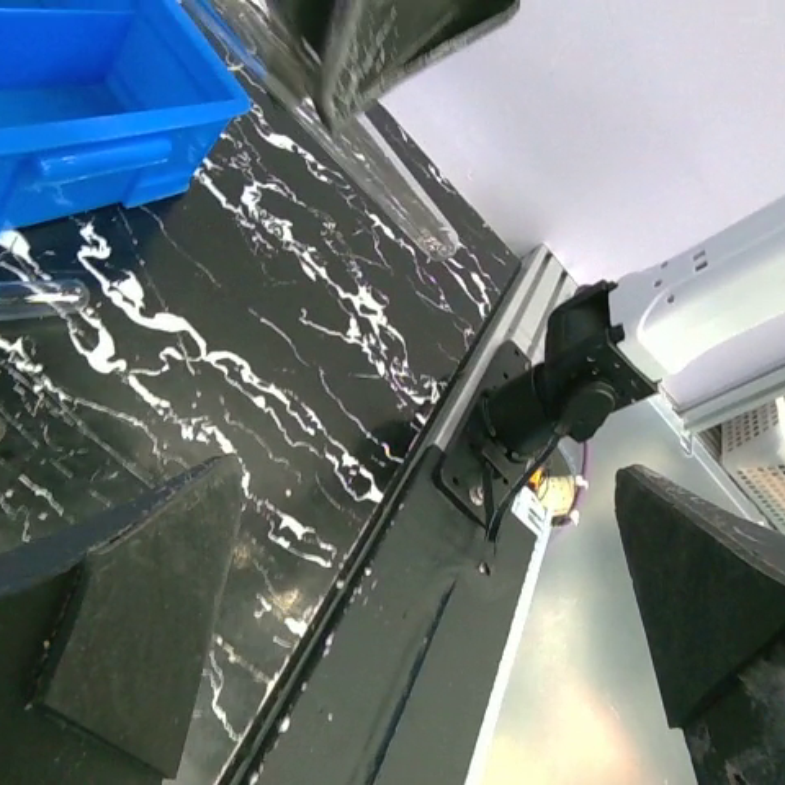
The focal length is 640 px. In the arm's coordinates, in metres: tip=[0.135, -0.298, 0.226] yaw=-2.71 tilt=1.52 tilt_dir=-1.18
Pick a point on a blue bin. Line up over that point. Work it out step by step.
Blue bin: pixel (61, 107)
Going straight down, the gripper lands at: (115, 660)
Error right in the image ≈ -0.127 m
Error up in the image ≈ 0.294 m
Image right, in the arm's axes = (cos(yaw), sin(yaw)) = (cos(-2.71), sin(-2.71)) = (-0.908, -0.418)
Image up, in the arm's axes = (-sin(yaw), cos(yaw)) = (0.418, -0.908)
Move = error right * image right + error up * image up = -0.127 * (-0.908, -0.418) + 0.294 * (0.418, -0.908) = (0.238, -0.214) m
Goal = tip + move = (0.135, -0.298) + (0.238, -0.214) = (0.373, -0.512) m
Length of the move = sqrt(0.238^2 + (-0.214)^2) = 0.320 m
Lined up to begin with (within 0.02 m)? 0.320 >= 0.02, so no
